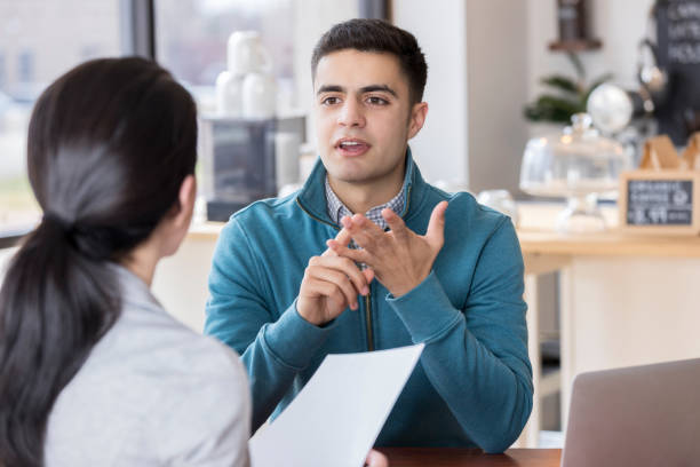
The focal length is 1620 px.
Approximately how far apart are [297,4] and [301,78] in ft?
1.01

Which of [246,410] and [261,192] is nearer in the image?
[246,410]

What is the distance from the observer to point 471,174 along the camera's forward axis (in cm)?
705

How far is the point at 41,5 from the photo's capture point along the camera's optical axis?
4663 mm

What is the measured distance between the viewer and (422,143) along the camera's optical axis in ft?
23.2

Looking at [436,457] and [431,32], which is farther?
[431,32]

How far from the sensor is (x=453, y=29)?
6.86 m

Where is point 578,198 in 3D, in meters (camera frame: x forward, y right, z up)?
(4.48, 0.63, 0.10)

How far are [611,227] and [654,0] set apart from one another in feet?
9.69

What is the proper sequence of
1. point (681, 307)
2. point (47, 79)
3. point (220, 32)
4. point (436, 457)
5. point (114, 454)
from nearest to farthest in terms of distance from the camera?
point (114, 454) → point (436, 457) → point (681, 307) → point (47, 79) → point (220, 32)

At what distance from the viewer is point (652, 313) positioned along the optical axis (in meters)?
4.06

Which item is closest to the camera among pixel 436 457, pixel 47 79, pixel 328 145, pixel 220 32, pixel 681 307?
pixel 436 457

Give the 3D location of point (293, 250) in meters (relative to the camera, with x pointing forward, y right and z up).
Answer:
(2.41, -0.08, -0.02)

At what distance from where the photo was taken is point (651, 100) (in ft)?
23.1

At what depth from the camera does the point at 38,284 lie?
1.25 meters

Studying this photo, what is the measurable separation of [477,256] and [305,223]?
27 centimetres

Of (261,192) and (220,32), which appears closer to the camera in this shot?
(261,192)

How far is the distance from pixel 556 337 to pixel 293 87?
5.04 feet

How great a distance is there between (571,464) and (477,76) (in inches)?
216

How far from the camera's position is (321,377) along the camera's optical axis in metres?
1.71

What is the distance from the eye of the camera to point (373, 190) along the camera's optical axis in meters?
2.46

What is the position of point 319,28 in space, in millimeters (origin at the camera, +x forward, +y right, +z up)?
(6870, -128, 870)

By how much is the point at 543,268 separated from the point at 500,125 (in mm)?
3269
